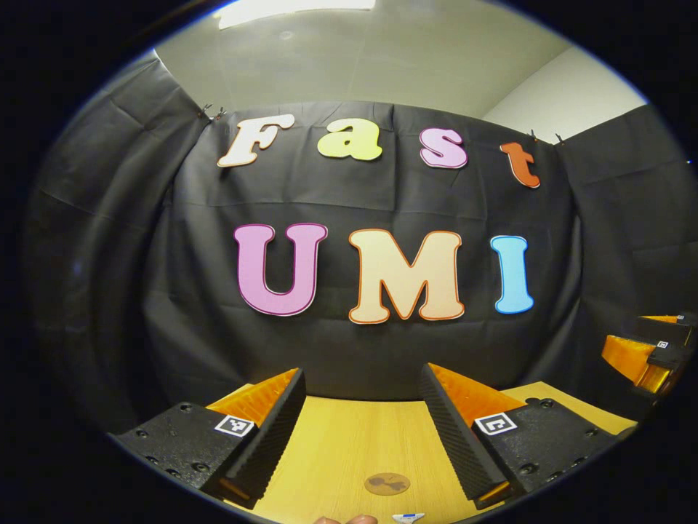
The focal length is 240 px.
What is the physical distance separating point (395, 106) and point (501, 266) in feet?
2.580

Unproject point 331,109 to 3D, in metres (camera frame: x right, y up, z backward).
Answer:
(-0.083, 0.673, -0.723)

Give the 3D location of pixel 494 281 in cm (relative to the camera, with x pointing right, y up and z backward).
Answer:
(46.2, -6.9, -63.9)

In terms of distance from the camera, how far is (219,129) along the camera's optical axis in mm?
746

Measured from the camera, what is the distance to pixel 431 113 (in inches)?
27.48

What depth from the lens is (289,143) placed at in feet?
2.363

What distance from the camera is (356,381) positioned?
65.2 centimetres

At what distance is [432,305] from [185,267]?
82.8 centimetres

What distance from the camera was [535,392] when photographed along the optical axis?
0.481 metres

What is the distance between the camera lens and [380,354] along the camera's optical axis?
65.1cm

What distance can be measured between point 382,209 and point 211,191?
2.048ft

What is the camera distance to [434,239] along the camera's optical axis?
2.165 feet

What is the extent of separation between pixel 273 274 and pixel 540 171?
1104 mm

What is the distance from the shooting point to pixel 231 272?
2.264 ft

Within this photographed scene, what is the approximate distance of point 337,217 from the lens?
68.7cm

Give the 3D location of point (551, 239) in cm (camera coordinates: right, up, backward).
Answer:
(75.4, 10.4, -62.4)

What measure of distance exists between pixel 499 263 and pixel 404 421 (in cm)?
62.3

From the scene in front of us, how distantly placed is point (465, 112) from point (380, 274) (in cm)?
194.3
